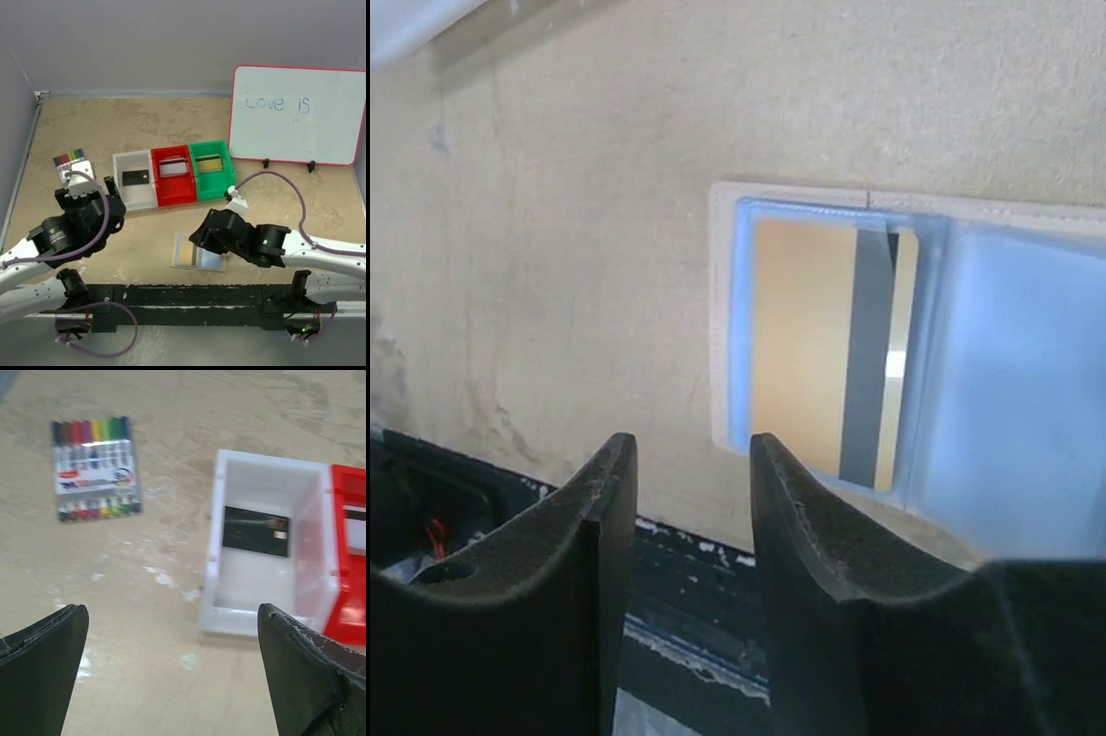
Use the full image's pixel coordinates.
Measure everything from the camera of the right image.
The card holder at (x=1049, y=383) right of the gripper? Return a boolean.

true

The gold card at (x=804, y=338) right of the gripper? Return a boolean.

true

